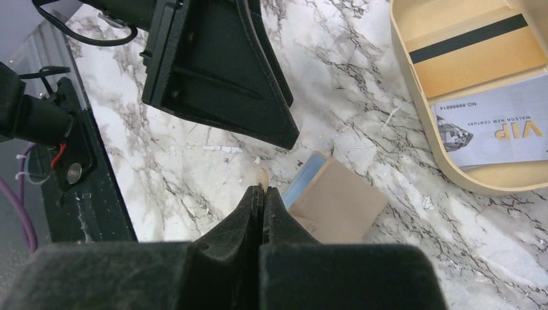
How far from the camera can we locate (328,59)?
0.948 ft

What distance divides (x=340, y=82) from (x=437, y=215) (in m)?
0.147

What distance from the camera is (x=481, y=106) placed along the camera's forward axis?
0.214 m

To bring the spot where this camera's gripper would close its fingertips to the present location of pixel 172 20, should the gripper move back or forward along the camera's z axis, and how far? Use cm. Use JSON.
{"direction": "back", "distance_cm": 2.3}

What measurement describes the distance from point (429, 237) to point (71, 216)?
1.426 feet

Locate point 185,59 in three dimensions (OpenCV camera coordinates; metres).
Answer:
(-0.046, -0.049, 0.142)

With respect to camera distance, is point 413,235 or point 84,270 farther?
point 413,235

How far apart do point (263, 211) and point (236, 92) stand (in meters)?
0.075

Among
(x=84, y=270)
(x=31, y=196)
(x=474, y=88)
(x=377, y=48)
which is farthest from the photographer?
(x=31, y=196)

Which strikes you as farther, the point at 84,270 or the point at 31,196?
the point at 31,196

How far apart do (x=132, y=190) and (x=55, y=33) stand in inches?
16.00

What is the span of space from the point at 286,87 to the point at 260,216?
0.169m

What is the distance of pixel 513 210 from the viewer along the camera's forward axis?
202 millimetres

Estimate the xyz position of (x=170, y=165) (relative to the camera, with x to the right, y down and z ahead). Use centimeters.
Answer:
(-12.6, 1.1, 33.8)

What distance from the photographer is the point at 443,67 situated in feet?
0.771

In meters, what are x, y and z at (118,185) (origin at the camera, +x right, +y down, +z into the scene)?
(-0.206, 0.037, 0.365)

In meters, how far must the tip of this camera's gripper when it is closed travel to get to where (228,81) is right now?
0.062

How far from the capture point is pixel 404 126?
245 mm

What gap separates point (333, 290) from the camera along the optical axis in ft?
0.099

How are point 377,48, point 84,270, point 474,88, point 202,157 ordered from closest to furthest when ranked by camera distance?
point 84,270
point 474,88
point 377,48
point 202,157

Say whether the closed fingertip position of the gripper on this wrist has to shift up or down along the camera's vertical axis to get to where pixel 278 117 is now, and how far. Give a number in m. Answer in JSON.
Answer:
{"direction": "up", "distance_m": 0.041}

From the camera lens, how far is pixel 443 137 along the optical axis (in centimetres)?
22.0

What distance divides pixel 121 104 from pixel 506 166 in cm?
44.8

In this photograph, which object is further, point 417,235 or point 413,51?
point 413,51

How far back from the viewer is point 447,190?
221mm

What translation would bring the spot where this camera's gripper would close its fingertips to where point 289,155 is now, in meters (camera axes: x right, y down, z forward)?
(0.019, -0.020, 0.131)

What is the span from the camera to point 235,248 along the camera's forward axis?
68 mm
